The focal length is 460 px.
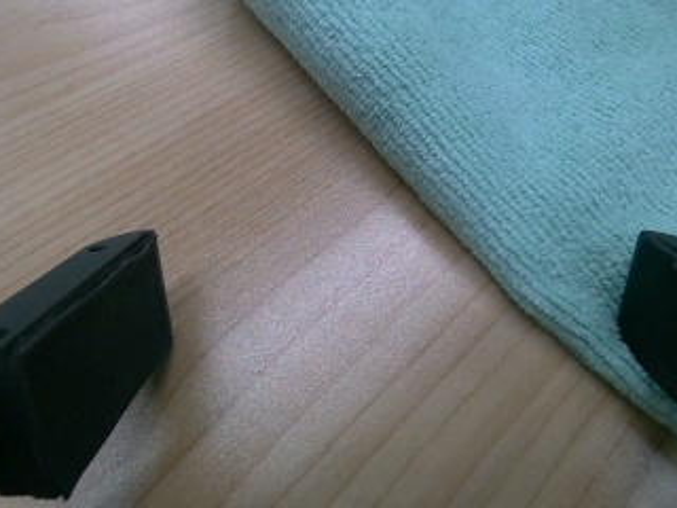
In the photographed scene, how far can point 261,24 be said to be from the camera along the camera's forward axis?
132 millimetres

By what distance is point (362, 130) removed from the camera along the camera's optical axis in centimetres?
11.1

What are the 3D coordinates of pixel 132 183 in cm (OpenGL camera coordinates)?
(-4.9, 1.7, -11.2)

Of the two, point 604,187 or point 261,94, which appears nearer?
point 604,187

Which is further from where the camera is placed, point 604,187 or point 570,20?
point 570,20

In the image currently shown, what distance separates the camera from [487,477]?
84mm

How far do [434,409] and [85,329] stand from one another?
0.062m

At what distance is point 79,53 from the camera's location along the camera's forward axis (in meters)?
0.129

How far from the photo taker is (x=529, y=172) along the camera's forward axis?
0.303 ft

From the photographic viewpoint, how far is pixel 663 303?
0.238 ft

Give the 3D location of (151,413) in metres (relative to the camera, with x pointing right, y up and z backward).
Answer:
(-0.036, -0.031, -0.091)

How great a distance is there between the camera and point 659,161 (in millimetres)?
97

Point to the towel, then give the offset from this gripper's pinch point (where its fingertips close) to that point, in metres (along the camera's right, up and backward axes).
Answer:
(593, 128), offset (0.041, 0.030, 0.011)

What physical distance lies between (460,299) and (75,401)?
7.1cm

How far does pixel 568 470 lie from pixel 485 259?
43 mm

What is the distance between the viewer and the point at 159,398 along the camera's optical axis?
0.092m

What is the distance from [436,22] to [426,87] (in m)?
0.019
